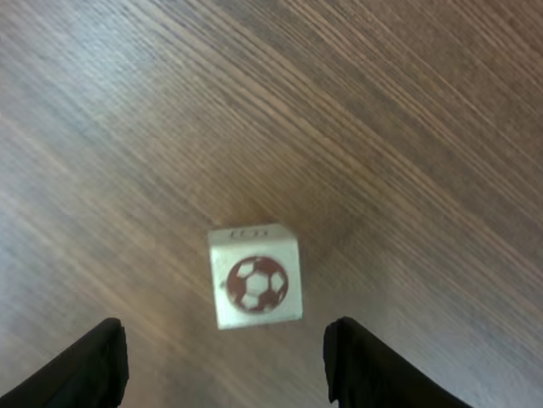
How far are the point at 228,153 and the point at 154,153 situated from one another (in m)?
0.030

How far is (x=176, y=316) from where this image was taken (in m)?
0.163

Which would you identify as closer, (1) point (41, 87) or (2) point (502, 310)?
(1) point (41, 87)

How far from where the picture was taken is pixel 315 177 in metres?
0.165

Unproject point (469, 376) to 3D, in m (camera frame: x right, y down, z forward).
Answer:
(0.093, 0.081, 0.193)

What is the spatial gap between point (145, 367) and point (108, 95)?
0.115 metres

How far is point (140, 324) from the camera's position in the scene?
0.527 feet

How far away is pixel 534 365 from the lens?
19.9cm

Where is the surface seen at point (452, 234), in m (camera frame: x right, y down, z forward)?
(0.080, 0.014, 0.182)

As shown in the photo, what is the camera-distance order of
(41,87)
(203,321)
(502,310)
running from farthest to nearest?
(502,310)
(203,321)
(41,87)

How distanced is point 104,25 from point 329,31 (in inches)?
3.46

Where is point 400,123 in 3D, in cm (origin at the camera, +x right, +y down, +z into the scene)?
(5.4, -3.4, 16.9)

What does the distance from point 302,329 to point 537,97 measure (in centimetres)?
14.4

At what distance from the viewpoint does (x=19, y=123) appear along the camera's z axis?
0.463 ft

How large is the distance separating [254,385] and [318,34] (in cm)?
15.2

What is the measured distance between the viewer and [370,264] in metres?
0.176

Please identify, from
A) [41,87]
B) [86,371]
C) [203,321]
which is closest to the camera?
[86,371]

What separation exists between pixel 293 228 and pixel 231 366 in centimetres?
6.7

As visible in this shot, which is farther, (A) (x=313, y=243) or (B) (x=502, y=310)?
(B) (x=502, y=310)

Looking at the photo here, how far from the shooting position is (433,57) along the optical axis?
16.9 centimetres

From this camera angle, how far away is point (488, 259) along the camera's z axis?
187 millimetres

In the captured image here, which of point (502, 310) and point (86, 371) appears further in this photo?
point (502, 310)

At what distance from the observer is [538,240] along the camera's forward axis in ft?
0.623
